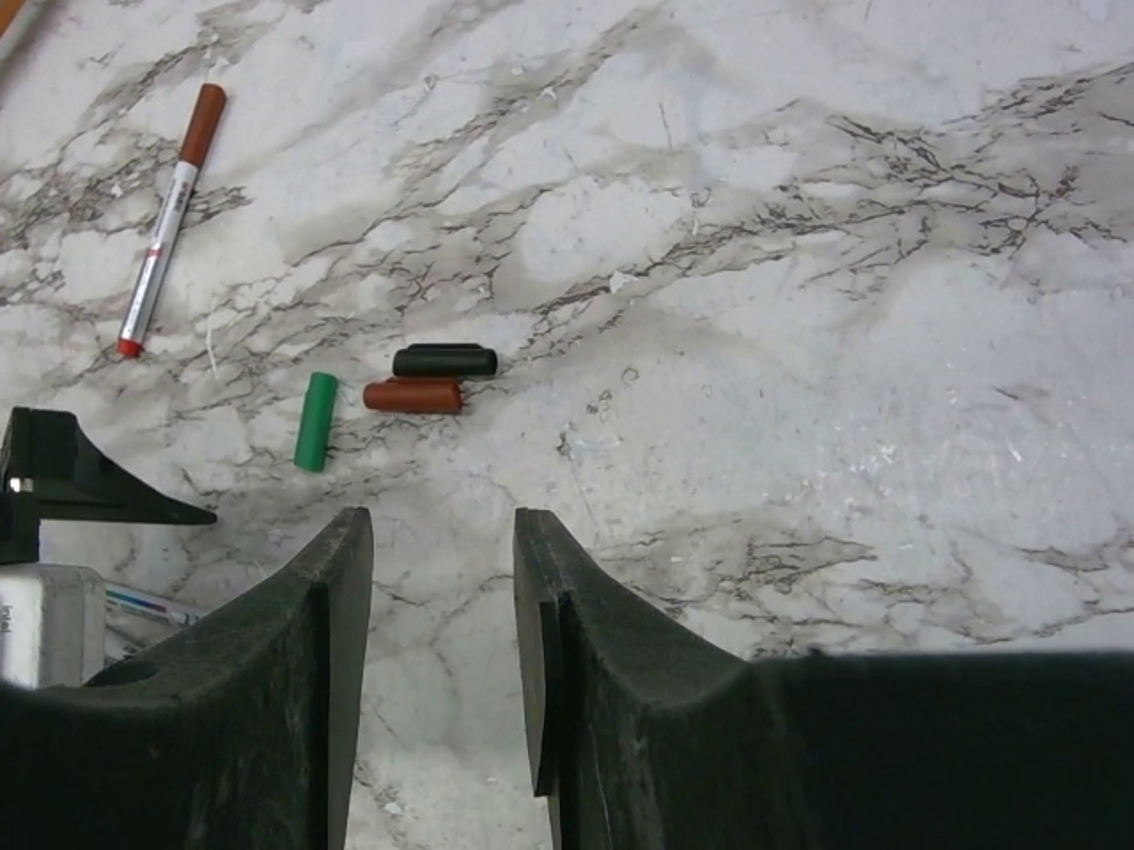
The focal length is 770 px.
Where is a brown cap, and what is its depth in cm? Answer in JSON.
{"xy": [211, 96], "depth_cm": 37.9}
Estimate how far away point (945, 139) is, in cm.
25.9
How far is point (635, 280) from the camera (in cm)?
29.1
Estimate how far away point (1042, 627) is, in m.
0.23
